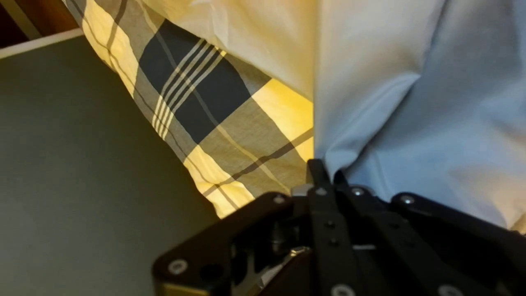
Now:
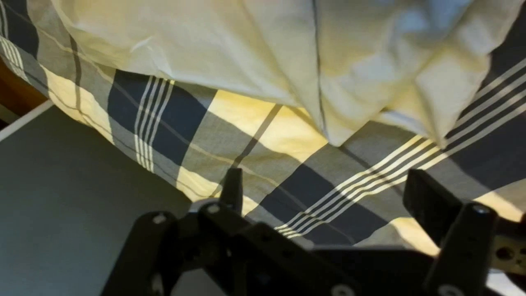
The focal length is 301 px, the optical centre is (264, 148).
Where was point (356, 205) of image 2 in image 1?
hidden
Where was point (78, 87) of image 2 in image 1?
[116, 25]
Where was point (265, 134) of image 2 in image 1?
[303, 144]
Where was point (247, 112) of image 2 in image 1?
[293, 114]
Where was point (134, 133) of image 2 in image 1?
[159, 93]
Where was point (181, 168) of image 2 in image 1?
[197, 147]
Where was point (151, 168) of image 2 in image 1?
[163, 135]
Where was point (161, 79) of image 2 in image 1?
[211, 46]
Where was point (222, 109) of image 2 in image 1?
[267, 101]
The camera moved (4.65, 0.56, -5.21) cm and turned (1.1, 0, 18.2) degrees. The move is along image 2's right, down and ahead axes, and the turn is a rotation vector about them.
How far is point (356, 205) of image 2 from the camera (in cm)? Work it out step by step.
Same point in image 1: hidden, so can't triangulate
Depth ≈ 45.6 cm
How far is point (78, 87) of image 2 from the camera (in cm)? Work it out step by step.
Same point in image 1: (116, 25)
Lens distortion: small
With the camera's turn undone = (116, 25) rotated by (-1.1, 0, -18.2) degrees = (87, 83)
Shift in x = 87 - 78 = 9 px, too small to triangulate
Depth ≈ 55.3 cm
